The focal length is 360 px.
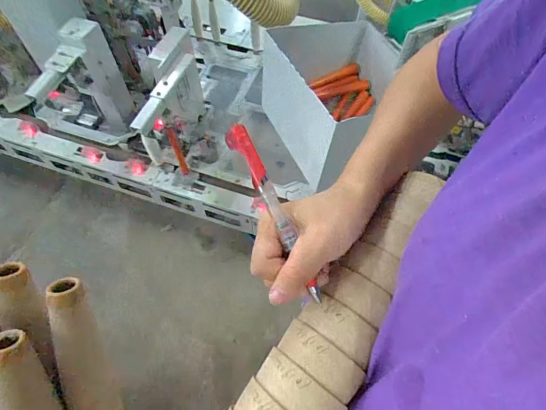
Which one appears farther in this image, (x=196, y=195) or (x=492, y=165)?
(x=196, y=195)

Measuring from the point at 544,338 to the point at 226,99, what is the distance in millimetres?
1414

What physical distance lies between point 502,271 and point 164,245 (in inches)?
53.33

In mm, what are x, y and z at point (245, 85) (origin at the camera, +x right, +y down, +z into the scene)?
(-106, -456, 1373)

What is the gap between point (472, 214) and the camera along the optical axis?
0.199 m

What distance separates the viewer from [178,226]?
1444mm

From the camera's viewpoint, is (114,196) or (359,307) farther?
(114,196)

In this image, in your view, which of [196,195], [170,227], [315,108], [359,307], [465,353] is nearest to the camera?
[465,353]

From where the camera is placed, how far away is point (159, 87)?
0.999 metres

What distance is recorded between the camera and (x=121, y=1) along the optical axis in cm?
126.1

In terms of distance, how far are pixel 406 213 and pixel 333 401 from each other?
0.513 ft

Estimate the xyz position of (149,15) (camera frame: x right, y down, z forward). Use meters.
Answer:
(-0.423, -0.650, 1.229)

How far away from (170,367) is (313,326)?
1038 millimetres

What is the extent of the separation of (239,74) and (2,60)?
96.4 cm

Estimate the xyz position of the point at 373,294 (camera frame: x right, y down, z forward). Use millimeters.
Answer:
(77, 69, 277)

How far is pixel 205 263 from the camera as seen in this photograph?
4.483ft

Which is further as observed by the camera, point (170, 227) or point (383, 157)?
point (170, 227)

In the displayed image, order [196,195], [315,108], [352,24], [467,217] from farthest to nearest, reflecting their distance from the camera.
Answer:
[196,195] > [315,108] > [352,24] > [467,217]

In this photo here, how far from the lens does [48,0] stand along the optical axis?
43.49 inches

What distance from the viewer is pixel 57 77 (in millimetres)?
1059

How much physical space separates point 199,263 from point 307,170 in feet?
1.875

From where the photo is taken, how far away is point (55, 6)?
3.741 ft

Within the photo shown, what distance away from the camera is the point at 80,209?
1.529 meters
